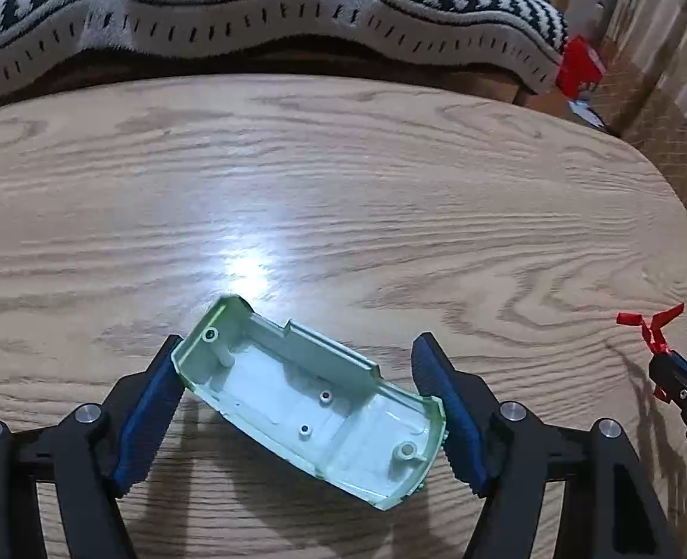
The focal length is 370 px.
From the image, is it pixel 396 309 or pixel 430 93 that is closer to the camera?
pixel 396 309

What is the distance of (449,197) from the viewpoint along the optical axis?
0.722ft

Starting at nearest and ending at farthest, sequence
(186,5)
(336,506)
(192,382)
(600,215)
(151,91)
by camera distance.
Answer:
(192,382) → (336,506) → (151,91) → (600,215) → (186,5)

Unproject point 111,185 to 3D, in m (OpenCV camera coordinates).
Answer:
(-0.129, -0.051, 0.171)

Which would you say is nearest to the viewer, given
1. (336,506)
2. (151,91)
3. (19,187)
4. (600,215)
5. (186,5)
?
(336,506)

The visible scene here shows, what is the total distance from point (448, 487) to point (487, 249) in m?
0.133

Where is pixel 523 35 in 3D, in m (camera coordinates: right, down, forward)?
(0.422, -0.517, 0.608)

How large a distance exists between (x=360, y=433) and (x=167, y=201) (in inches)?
5.97

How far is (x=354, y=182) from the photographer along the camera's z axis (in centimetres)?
20.8

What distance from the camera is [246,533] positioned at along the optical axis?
0.364 feet

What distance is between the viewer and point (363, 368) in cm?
9.4

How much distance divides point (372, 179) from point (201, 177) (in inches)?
3.92

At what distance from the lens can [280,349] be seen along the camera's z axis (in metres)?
0.105

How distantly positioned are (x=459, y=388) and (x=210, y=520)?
0.335 ft

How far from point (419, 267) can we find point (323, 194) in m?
0.066

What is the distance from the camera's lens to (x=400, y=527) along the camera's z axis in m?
0.123

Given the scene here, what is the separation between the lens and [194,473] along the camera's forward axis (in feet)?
0.386

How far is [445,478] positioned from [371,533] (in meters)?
0.039

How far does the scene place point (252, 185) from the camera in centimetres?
19.1

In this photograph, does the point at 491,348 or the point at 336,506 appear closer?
the point at 336,506

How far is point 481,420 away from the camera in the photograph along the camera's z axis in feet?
0.256

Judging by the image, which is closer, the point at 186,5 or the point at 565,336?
the point at 565,336

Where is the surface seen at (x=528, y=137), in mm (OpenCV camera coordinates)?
(174, -124, 289)
